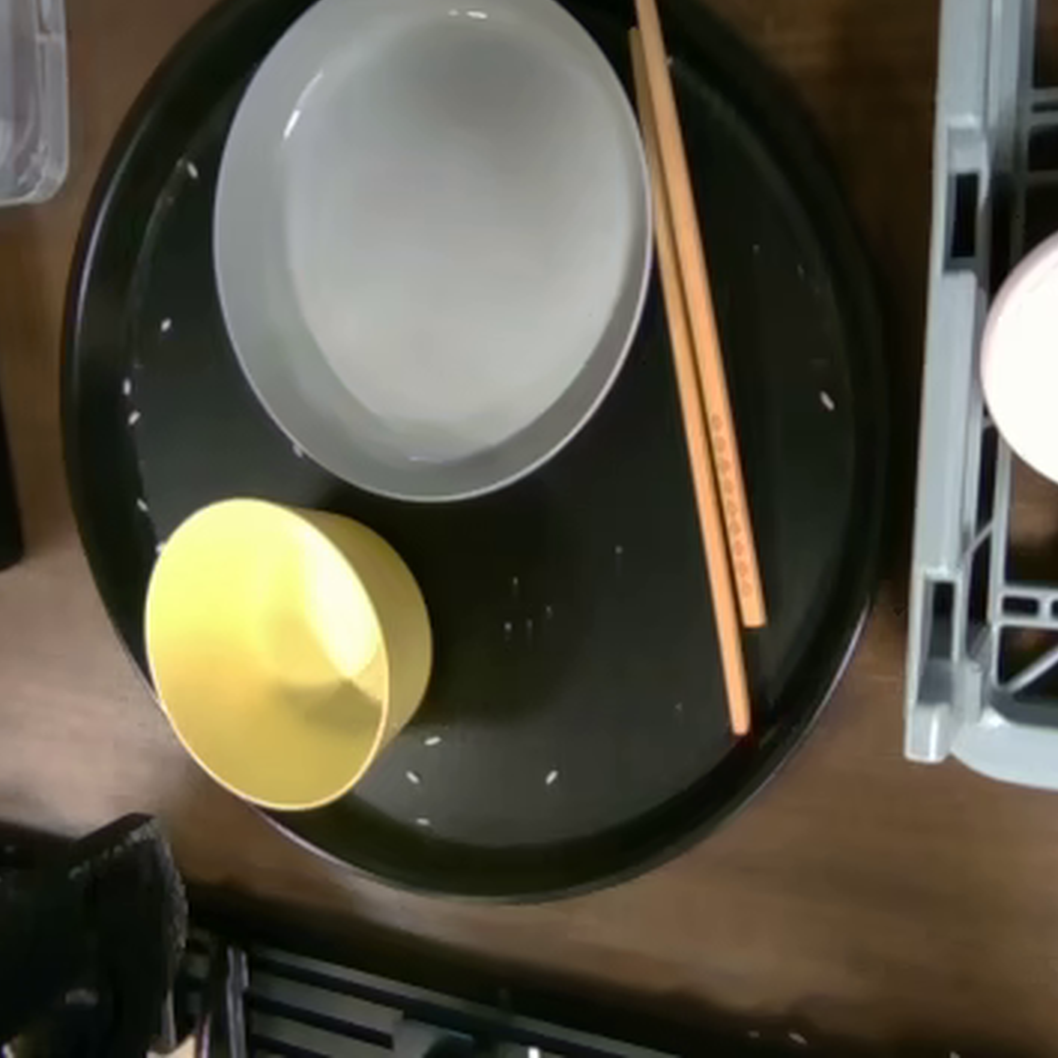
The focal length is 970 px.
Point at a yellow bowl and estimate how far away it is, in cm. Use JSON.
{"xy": [291, 641], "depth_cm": 41.5}
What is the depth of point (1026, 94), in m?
0.27
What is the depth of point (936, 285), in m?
0.21
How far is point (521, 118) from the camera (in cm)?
34.4
